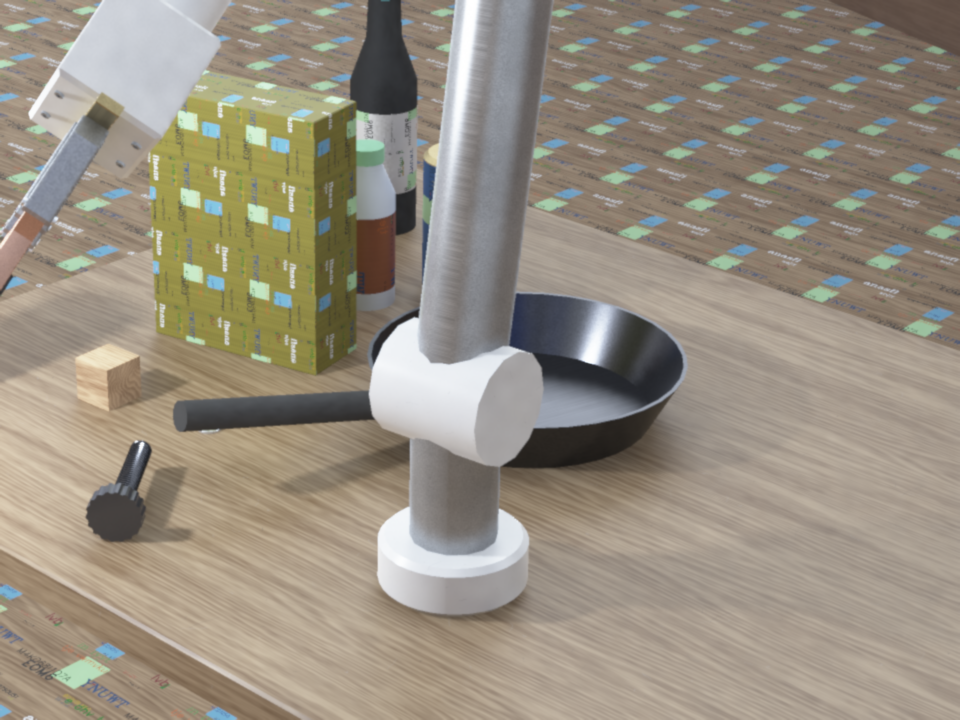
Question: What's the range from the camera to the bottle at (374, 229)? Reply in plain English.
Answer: Approximately 1.77 m.

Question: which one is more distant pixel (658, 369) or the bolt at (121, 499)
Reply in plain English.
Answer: I'd go with pixel (658, 369).

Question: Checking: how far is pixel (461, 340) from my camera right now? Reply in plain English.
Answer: 1.32 m.

